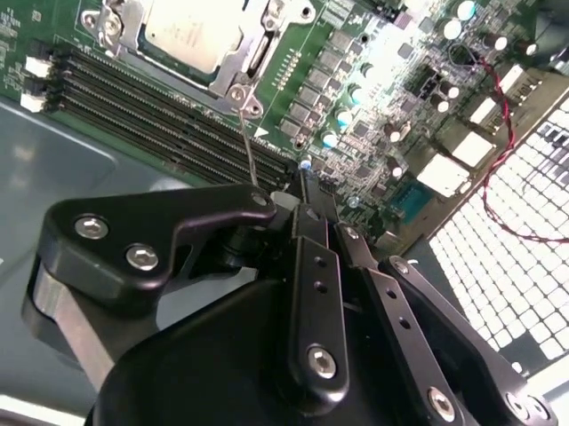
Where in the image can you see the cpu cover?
[232, 63]

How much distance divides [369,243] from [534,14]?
5.98 inches

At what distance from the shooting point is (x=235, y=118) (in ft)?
0.672

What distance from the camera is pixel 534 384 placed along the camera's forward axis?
0.113 metres

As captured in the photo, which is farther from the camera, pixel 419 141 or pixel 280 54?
pixel 419 141

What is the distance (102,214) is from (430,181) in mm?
164

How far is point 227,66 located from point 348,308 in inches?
5.65

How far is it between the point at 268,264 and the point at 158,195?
0.041 meters

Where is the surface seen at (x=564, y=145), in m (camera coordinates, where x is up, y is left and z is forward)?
(0.028, -0.119, 0.147)

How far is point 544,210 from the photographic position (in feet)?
0.465

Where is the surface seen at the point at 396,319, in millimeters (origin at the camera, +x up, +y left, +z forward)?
(-26, -27, 84)

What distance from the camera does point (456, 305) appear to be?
0.528 feet

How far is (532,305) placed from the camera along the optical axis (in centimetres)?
13.0

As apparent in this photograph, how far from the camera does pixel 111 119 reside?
0.673 ft

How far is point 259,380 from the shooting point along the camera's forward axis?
63mm

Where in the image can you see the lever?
(247,146)

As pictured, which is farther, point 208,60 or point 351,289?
point 208,60

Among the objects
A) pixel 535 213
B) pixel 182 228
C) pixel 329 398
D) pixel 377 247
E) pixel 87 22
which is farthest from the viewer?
pixel 377 247

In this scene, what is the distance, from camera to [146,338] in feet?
0.220
